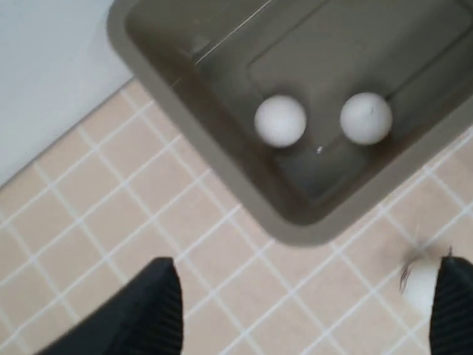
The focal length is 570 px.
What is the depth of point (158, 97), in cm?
38.4
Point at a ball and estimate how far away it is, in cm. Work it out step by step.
Location: (281, 112)
Edges: (280, 95), (280, 147)
Apparent span = 147 - 95 = 52 px
Actual span ≈ 3.9 cm
Depth = focal length · actual span / apparent span = 570 · 3.9 / 52 = 42.8 cm
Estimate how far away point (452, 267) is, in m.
0.11
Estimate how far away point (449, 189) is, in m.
0.44
